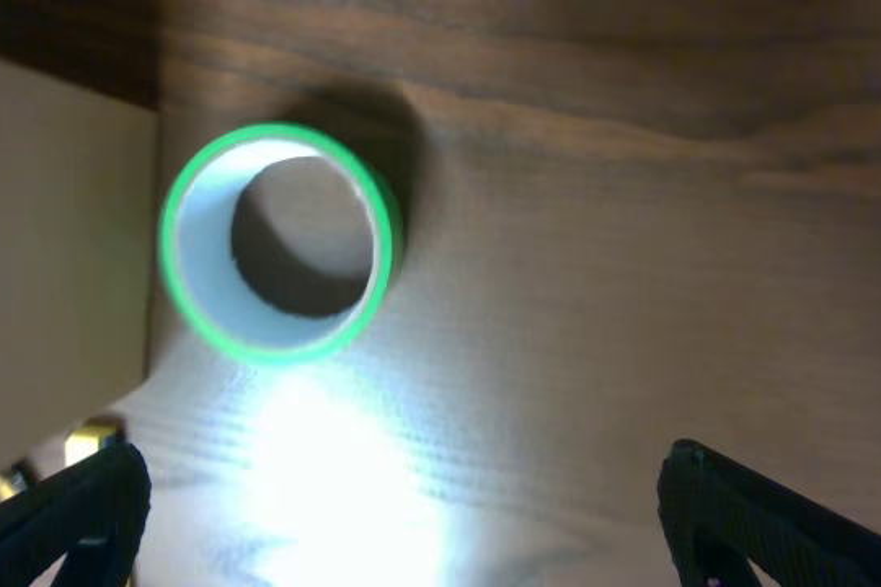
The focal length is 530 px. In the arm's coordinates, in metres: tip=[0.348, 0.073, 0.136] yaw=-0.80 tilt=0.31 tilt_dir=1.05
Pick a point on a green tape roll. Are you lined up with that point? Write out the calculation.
Green tape roll: at (263, 335)
Spot straight below the gripper: (429, 323)
Error right in the image ≈ -0.066 m
Error up in the image ≈ 0.000 m
Image right, in the arm's axes = (cos(yaw), sin(yaw)) = (cos(-0.80), sin(-0.80)) = (0.697, -0.717)
Image up, in the arm's axes = (-sin(yaw), cos(yaw)) = (0.717, 0.697)
Move = error right · image right + error up · image up = -0.066 · (0.697, -0.717) + 0.000 · (0.717, 0.697) = (-0.046, 0.047) m
New position = tip + move = (0.348, 0.073) + (-0.046, 0.047) = (0.302, 0.120) m
Length of the move = √((-0.046)² + 0.047²) = 0.066 m
Lined up (within 0.02 m)? 0.066 ≥ 0.02, so no
